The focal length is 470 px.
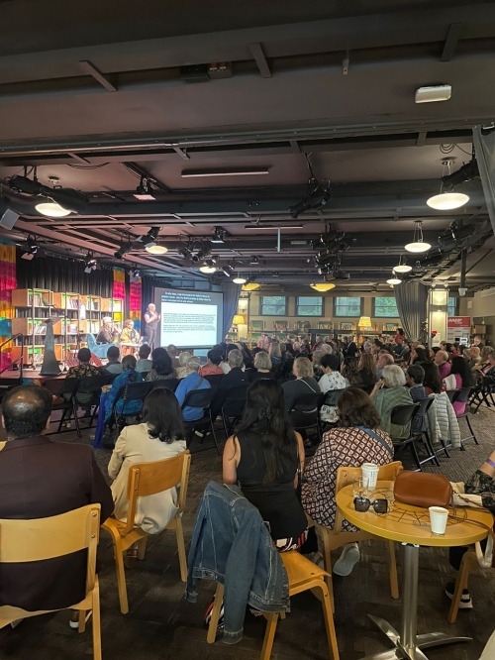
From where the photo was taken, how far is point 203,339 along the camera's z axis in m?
16.3

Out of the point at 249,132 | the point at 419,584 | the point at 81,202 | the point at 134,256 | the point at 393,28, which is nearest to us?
the point at 393,28

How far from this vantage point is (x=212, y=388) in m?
5.82

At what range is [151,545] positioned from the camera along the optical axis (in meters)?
3.46

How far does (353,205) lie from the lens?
6.19 metres

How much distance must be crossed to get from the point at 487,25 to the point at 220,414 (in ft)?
16.3

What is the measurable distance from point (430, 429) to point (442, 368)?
2135 millimetres

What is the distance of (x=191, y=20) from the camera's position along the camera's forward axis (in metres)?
2.69

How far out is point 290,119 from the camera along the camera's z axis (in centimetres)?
363

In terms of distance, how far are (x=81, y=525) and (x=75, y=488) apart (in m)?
0.19

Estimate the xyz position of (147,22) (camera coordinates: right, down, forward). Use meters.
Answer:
(-0.58, -1.78, 2.73)

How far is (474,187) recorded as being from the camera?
573 centimetres

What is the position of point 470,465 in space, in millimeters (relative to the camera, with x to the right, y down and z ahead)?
(2727, 1651, 5770)

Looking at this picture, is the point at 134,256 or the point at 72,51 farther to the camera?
the point at 134,256

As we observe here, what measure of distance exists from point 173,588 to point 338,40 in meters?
3.34

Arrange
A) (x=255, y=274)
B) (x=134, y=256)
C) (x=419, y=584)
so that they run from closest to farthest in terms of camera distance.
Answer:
(x=419, y=584) < (x=134, y=256) < (x=255, y=274)

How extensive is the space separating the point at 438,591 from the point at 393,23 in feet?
10.9

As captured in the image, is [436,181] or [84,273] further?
[84,273]

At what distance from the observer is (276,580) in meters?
1.92

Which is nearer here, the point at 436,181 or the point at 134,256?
the point at 436,181

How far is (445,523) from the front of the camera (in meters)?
2.00

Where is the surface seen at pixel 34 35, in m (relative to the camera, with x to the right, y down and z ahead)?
(-1.30, -1.80, 2.88)

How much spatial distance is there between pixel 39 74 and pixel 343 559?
368 centimetres
